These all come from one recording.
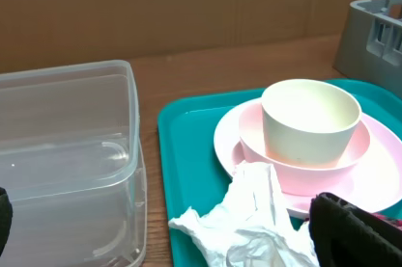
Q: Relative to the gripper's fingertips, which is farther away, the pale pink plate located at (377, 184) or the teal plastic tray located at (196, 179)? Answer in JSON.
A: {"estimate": "pale pink plate"}
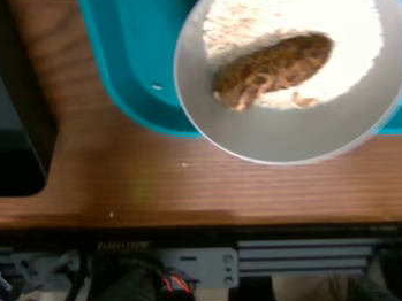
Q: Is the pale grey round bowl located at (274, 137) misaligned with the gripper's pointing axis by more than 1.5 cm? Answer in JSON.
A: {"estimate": true}
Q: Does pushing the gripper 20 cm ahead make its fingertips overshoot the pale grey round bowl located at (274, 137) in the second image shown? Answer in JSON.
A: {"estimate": true}
